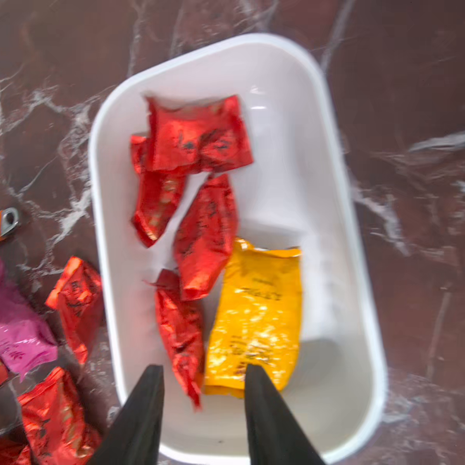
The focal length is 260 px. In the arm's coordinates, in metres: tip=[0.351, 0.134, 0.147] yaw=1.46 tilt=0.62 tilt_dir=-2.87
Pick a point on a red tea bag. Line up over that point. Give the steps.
Red tea bag: pixel (178, 315)
Where the gripper would land: (237, 321)
Error right in the picture ≈ -0.041 m
Error up in the picture ≈ 0.004 m
Picture right, in the arm's axes = (cos(yaw), sin(yaw)) = (cos(1.46), sin(1.46)) = (0.111, 0.994)
Picture up, in the arm's axes = (-sin(yaw), cos(yaw)) = (-0.994, 0.111)
Move = error right · picture right + error up · picture up = -0.041 · (0.111, 0.994) + 0.004 · (-0.994, 0.111) = (-0.009, -0.040) m
Target = tip + move = (0.351, 0.134) + (-0.009, -0.040) = (0.342, 0.094) m
Length of the move = √((-0.009)² + (-0.040)²) = 0.041 m
Lined up to begin with (within 0.02 m)? 0.041 ≥ 0.02, so no
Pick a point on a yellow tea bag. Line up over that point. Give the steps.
Yellow tea bag: pixel (259, 315)
Where the gripper would land: (237, 321)
Error right in the picture ≈ 0.015 m
Error up in the picture ≈ 0.005 m
Picture right, in the arm's axes = (cos(yaw), sin(yaw)) = (cos(1.46), sin(1.46)) = (0.111, 0.994)
Picture up, in the arm's axes = (-sin(yaw), cos(yaw)) = (-0.994, 0.111)
Move = error right · picture right + error up · picture up = 0.015 · (0.111, 0.994) + 0.005 · (-0.994, 0.111) = (-0.003, 0.015) m
Target = tip + move = (0.351, 0.134) + (-0.003, 0.015) = (0.348, 0.149) m
Length of the move = √((-0.003)² + 0.015²) = 0.015 m
Lined up to begin with (within 0.02 m)? 0.015 < 0.02, so yes
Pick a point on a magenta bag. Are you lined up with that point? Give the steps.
Magenta bag: pixel (18, 333)
Where the gripper would land: (237, 321)
Error right in the picture ≈ -0.206 m
Error up in the picture ≈ -0.025 m
Picture right, in the arm's axes = (cos(yaw), sin(yaw)) = (cos(1.46), sin(1.46)) = (0.111, 0.994)
Picture up, in the arm's axes = (-sin(yaw), cos(yaw)) = (-0.994, 0.111)
Move = error right · picture right + error up · picture up = -0.206 · (0.111, 0.994) + (-0.025) · (-0.994, 0.111) = (0.002, -0.208) m
Target = tip + move = (0.351, 0.134) + (0.002, -0.208) = (0.353, -0.074) m
Length of the move = √(0.002² + (-0.208)²) = 0.208 m
Lined up (within 0.02 m)? 0.208 ≥ 0.02, so no
